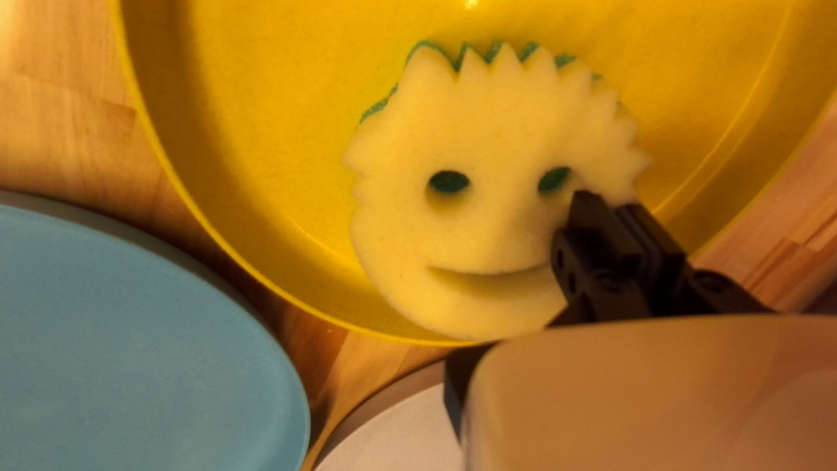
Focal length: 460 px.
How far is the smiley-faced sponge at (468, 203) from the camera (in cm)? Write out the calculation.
True size ≈ 9.3 cm
Edges: (398, 311), (559, 66)
Apparent size = √((559 − 398)² + (311 − 66)²) = 293 px
Depth = focal length × true size / apparent size = 460 × 9.3 / 293 = 14.6 cm
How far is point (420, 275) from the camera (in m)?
0.156
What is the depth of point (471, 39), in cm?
16.3
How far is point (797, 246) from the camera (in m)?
0.264
